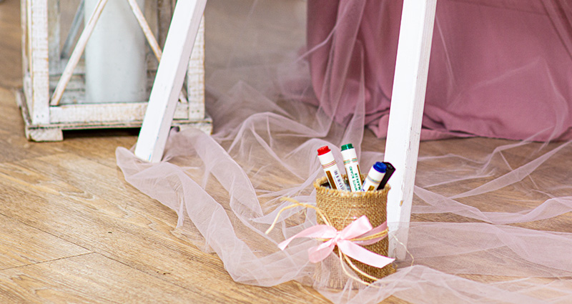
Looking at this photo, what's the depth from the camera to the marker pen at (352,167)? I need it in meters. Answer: 1.009
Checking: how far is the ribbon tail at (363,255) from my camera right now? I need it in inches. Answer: 38.2
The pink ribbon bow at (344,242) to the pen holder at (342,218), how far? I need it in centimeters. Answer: 2.8
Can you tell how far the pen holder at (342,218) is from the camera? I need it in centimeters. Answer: 98.5
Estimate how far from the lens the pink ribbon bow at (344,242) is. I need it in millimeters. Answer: 974
